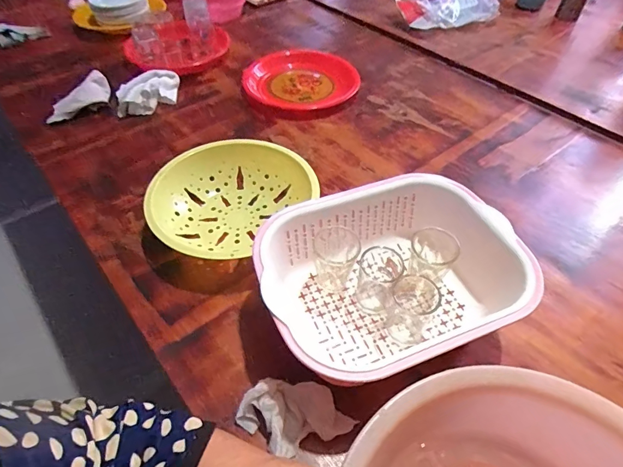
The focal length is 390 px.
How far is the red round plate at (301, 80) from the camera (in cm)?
90.5
